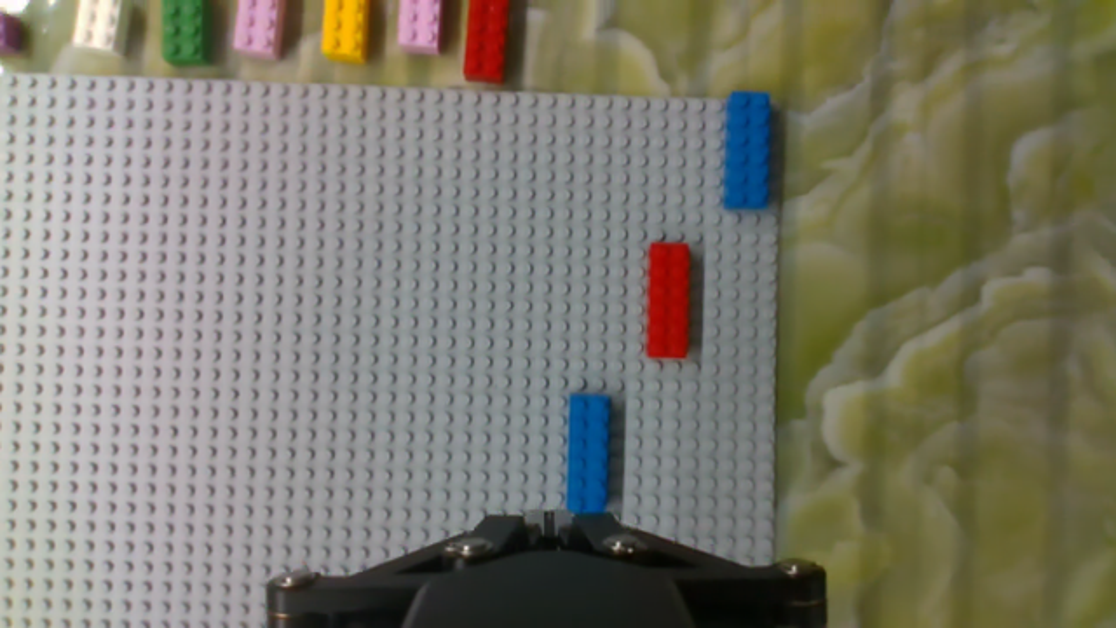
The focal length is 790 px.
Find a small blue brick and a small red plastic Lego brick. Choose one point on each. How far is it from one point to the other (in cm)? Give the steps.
Small blue brick: at (750, 105), depth ≈ 32.5 cm
Small red plastic Lego brick: at (668, 267), depth ≈ 32.3 cm
Offset across the image ≈ 7.5 cm
Depth offset = 32.5 - 32.3 = 0.2 cm
Total distance = √(offset across the image² + depth offset²) = √(7.5² + 0.2²) = 7.5 cm
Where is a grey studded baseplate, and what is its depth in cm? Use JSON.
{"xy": [323, 271], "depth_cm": 32.8}
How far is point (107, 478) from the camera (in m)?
0.320
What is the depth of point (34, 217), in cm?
32.6
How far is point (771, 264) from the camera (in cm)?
33.3
